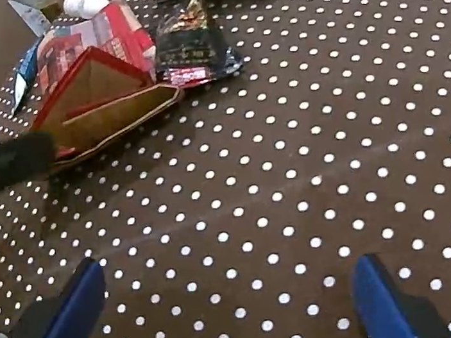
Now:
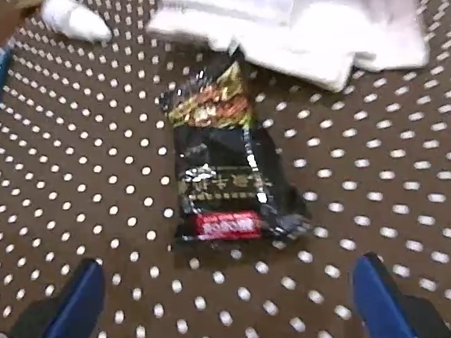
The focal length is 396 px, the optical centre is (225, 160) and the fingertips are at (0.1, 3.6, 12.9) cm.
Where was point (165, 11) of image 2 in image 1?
out of view
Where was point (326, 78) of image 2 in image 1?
out of view
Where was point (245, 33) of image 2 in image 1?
out of view
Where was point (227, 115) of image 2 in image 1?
[192, 24]
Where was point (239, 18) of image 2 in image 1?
out of view
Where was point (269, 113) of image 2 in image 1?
[222, 22]
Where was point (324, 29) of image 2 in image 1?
out of view
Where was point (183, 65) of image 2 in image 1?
[165, 13]
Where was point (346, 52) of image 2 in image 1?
out of view
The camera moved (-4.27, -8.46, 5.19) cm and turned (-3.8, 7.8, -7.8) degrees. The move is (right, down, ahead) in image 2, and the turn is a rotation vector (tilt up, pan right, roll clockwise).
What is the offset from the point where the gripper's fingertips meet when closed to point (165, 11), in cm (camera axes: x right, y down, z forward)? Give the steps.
Same point in image 1: out of view, so can't triangulate
Estimated depth ≈ 20.3 cm
Right of the camera ≈ -3.3 cm
Down from the camera ≈ -8.1 cm
Offset = (right, down, depth) − fingertips = (-3.3, -8.1, 20.3) − (0.1, 3.6, 12.9) = (-3.4, -11.7, 7.4) cm
Between the fingers? no
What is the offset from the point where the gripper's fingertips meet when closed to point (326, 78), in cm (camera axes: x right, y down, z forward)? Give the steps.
Same point in image 1: out of view, so can't triangulate
Estimated depth ≈ 17.5 cm
Right of the camera ≈ 4.7 cm
Down from the camera ≈ -3.8 cm
Offset = (right, down, depth) − fingertips = (4.7, -3.8, 17.5) − (0.1, 3.6, 12.9) = (4.6, -7.4, 4.6) cm
Between the fingers? no
